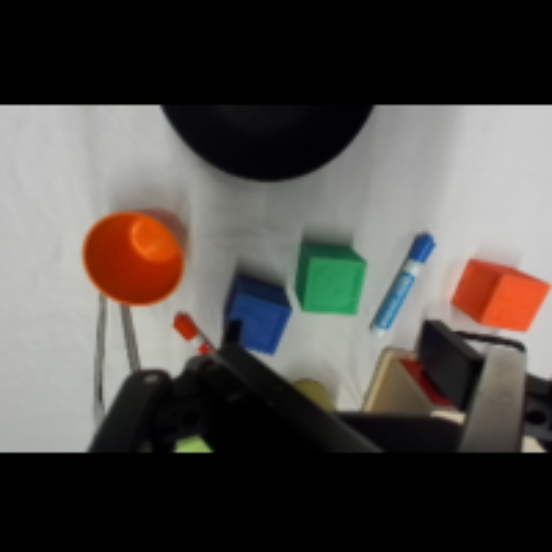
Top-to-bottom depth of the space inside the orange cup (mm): 77 mm
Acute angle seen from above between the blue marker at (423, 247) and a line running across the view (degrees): 68 deg
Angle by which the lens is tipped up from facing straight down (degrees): 19 deg
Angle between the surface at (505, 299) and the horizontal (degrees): 2 deg
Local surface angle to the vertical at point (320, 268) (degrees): 87 deg
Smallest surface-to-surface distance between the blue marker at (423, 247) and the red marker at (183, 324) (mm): 183 mm
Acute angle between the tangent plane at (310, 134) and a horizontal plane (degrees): 57 deg
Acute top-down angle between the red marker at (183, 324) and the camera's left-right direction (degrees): 55 deg
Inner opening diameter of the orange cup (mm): 73 mm
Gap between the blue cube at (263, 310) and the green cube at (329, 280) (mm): 10 mm
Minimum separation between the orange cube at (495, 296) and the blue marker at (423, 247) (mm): 49 mm
